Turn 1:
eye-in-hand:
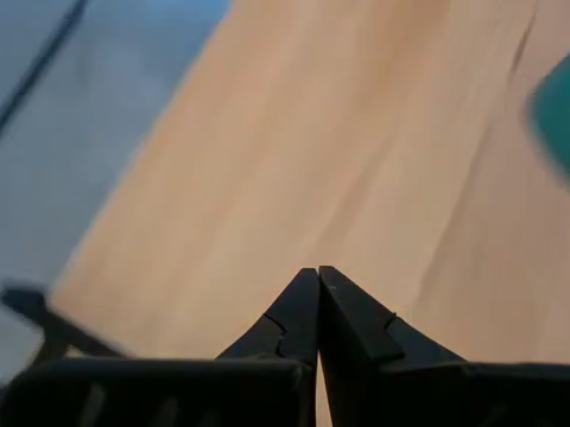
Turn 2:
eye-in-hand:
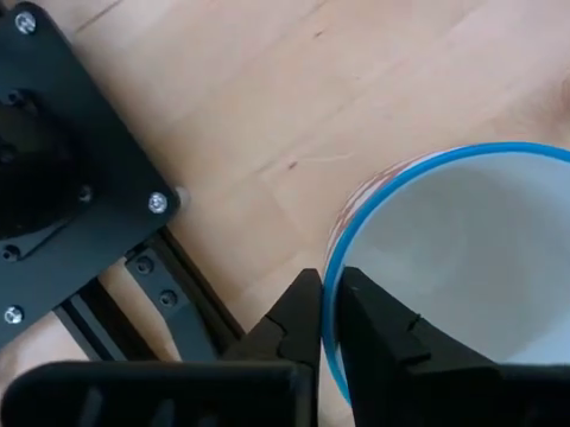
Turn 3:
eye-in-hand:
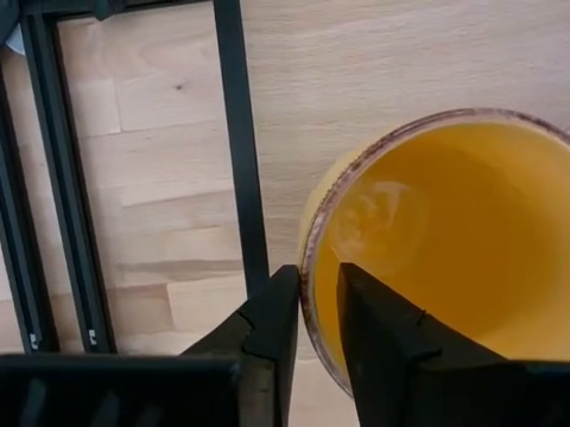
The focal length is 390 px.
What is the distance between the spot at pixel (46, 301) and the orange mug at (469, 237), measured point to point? 36.2 cm
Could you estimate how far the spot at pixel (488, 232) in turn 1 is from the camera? 35.4 cm
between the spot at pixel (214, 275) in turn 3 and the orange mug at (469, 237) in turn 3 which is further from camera The spot at pixel (214, 275) in turn 3
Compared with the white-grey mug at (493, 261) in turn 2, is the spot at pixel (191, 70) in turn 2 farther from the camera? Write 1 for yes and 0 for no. 1
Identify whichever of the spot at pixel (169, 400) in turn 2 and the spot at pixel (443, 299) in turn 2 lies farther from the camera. The spot at pixel (443, 299) in turn 2
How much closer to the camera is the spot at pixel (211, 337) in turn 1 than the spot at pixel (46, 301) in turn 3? 14.0 cm
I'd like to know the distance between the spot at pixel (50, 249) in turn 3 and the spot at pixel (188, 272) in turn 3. 12.6 cm
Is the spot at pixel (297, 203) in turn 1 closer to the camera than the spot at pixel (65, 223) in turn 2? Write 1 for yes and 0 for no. 0
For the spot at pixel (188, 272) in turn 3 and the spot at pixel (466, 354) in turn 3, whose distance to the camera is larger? The spot at pixel (188, 272) in turn 3
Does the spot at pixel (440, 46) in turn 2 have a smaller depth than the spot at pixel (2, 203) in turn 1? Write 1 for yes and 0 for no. 1
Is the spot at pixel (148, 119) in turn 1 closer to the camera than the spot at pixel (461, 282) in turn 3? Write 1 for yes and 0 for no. 0
